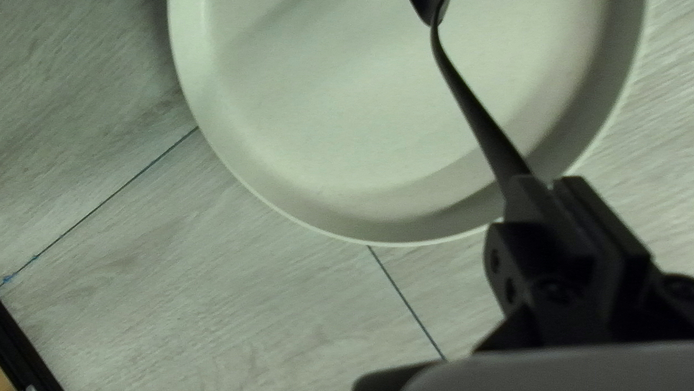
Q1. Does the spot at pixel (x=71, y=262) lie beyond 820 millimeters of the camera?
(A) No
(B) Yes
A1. A

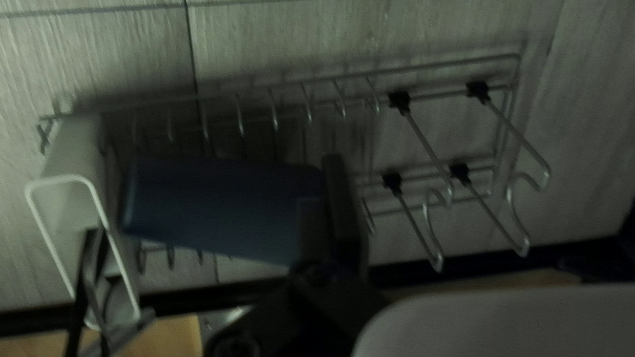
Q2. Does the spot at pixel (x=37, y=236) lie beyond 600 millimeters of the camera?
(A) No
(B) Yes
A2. A

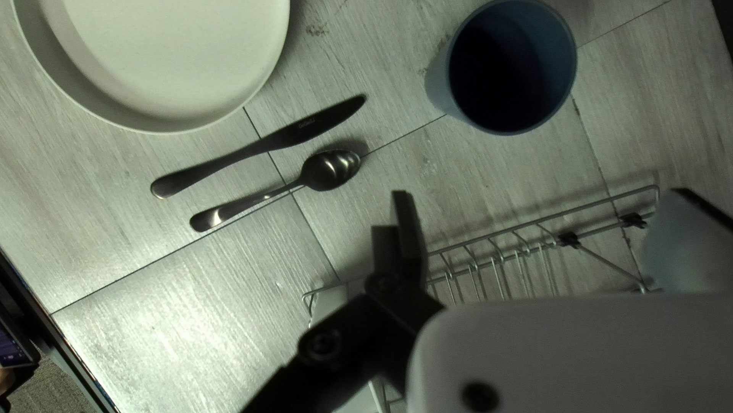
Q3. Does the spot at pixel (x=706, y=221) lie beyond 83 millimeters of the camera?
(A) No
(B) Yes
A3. B

